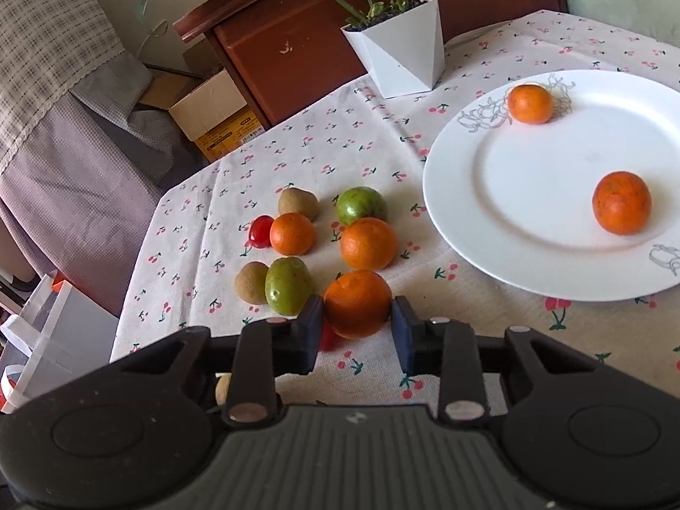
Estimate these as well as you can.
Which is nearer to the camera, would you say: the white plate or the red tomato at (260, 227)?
The white plate is in front.

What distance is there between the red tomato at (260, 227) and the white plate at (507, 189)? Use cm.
I'd say 17.3 centimetres.

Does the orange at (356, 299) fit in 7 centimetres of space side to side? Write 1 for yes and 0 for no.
1

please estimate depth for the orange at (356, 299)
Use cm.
It's roughly 13.8 centimetres from the lens.

